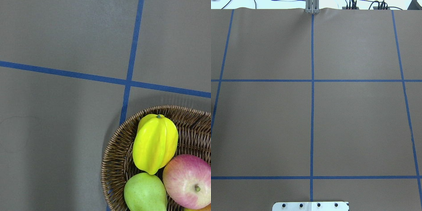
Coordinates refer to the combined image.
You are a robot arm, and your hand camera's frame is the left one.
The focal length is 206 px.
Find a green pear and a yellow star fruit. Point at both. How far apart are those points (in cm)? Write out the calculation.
Green pear: pixel (144, 195), depth ≈ 32.8 cm
Yellow star fruit: pixel (155, 141), depth ≈ 31.6 cm
Gap in the image plane ≈ 8.9 cm
Depth gap = 32.8 - 31.6 = 1.2 cm
Straight-line distance = √(gap in the image plane² + depth gap²) = √(8.9² + 1.2²) = 9.0 cm
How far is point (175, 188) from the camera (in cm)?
32.3
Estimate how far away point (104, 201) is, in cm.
39.0
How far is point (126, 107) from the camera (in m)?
0.390
